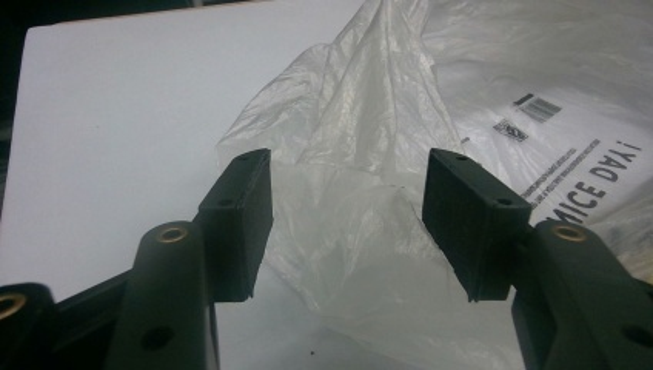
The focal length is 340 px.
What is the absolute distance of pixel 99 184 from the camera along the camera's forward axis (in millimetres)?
181

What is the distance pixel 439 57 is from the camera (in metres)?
0.306

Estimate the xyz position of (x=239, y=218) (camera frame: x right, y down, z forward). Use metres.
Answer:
(-0.020, 0.008, 0.077)

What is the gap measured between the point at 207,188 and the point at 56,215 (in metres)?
0.073

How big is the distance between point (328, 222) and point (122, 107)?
0.173 meters

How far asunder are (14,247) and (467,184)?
19.3 centimetres

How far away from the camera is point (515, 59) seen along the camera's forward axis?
0.977 feet

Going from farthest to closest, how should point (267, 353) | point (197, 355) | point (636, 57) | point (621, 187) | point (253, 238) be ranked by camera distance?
point (636, 57), point (621, 187), point (267, 353), point (253, 238), point (197, 355)

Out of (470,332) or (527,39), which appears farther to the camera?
(527,39)

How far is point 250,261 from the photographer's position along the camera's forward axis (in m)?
0.083

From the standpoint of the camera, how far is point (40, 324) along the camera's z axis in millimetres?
57

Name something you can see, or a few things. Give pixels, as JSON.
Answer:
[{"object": "bag", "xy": [362, 191]}]

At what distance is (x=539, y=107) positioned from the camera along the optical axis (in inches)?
10.30

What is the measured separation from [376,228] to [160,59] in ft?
0.778

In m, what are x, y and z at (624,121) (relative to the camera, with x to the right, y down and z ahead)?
(0.226, -0.049, 0.252)

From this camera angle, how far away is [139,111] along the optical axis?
0.746ft

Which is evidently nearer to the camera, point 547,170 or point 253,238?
point 253,238

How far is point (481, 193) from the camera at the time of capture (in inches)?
3.18
